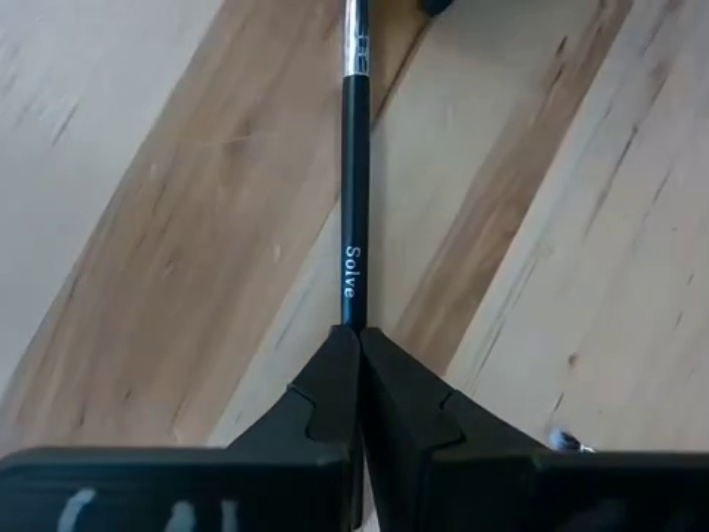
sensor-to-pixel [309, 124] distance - 110 mm
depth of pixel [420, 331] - 118 mm
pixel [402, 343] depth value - 117 mm
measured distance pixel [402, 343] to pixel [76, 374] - 74 mm
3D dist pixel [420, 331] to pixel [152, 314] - 63 mm
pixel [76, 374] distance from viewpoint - 99 mm
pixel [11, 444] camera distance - 96 mm
